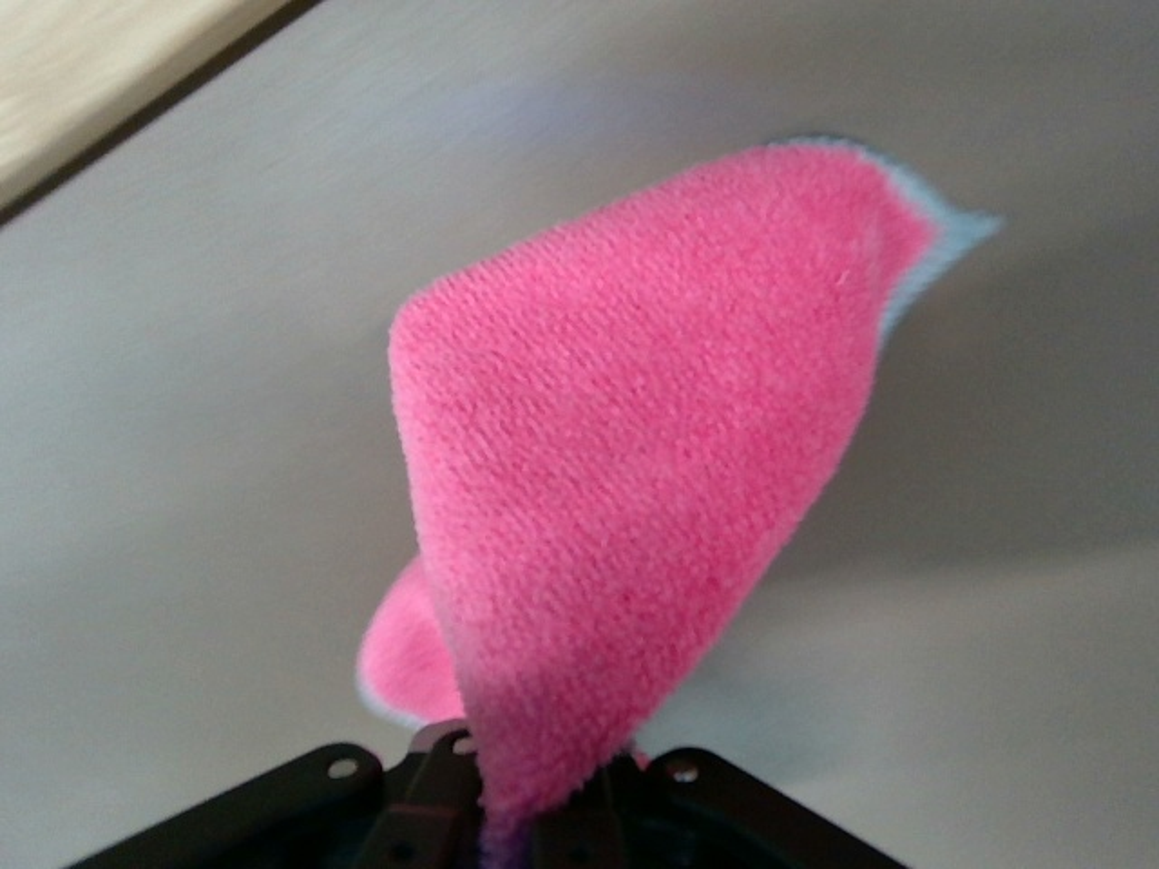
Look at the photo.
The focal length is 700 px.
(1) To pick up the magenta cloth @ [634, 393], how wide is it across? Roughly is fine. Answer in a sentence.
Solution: The magenta cloth @ [634, 393] has a width of 3 inches.
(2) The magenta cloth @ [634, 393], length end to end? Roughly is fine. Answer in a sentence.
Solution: At full length, the magenta cloth @ [634, 393] measures close to 7 inches.
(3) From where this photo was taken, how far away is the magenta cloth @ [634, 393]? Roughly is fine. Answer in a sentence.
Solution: The camera sees the magenta cloth @ [634, 393] at a depth of 5 inches.
